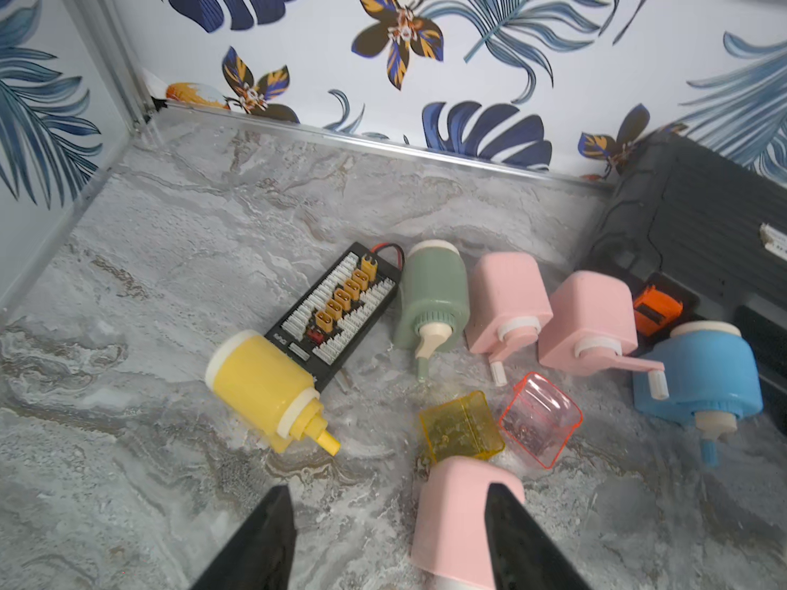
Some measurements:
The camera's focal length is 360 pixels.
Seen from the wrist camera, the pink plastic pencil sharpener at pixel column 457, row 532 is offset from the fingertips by 1.5 inches right.
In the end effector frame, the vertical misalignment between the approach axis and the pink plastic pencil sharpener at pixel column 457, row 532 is 4.7 inches down.
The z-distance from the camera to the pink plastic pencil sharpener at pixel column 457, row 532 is 8.2 inches.
